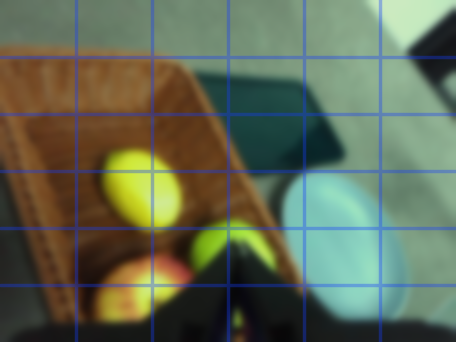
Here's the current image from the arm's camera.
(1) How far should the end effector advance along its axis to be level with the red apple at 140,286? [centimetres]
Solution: 8.2 centimeters.
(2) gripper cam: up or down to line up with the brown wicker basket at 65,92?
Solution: Up.
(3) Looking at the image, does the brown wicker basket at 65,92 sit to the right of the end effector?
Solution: No.
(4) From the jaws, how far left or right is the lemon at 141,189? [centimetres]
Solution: Left: 7.6 centimeters.
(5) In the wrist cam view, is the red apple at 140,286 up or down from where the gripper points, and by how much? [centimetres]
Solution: Down: 7.7 centimeters.
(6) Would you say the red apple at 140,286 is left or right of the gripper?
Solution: Left.
